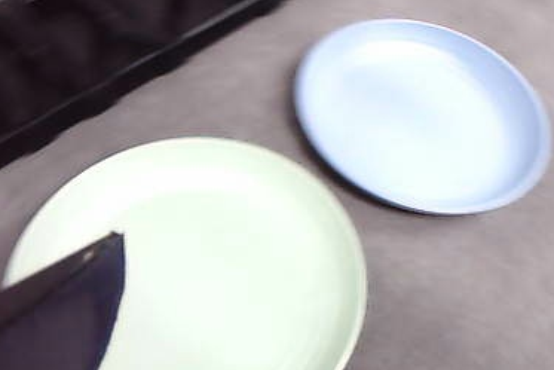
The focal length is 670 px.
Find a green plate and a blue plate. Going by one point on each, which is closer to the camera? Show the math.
Green plate: at (213, 294), depth ≈ 40.9 cm
Blue plate: at (421, 113), depth ≈ 55.0 cm
Compare the depths: 40.9 < 55.0
Closer: green plate
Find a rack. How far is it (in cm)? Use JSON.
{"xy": [92, 11], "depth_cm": 44.8}
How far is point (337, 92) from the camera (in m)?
0.55
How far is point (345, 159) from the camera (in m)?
0.50
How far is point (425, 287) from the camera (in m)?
0.45
